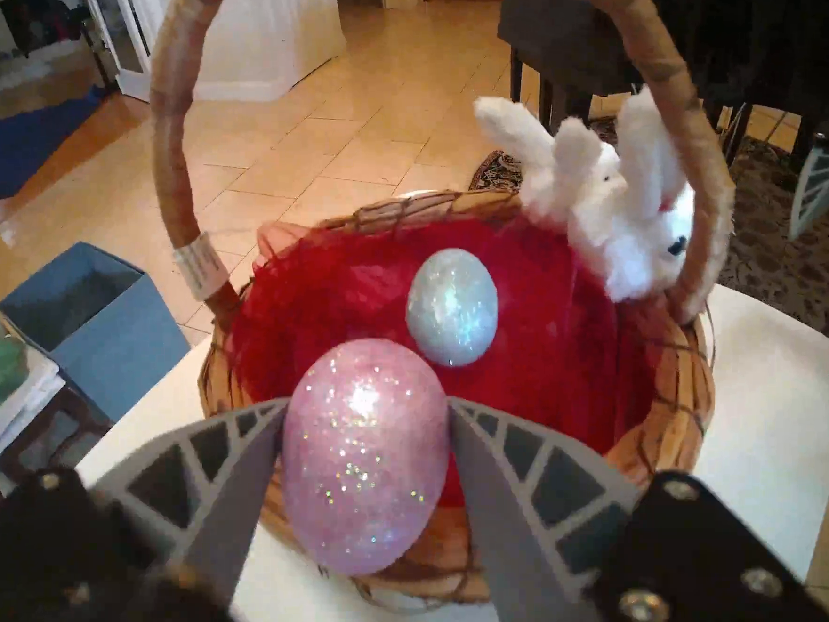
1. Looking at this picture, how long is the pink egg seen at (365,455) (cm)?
It comes to about 6.1 centimetres.
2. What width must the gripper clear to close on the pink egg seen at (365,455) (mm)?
Probably around 43 millimetres.
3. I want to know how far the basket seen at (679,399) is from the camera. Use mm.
Maybe 173 millimetres.
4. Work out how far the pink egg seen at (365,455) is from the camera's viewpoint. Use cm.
The pink egg seen at (365,455) sits about 10.6 centimetres away.
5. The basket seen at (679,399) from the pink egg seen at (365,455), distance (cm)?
That's roughly 14.3 centimetres.
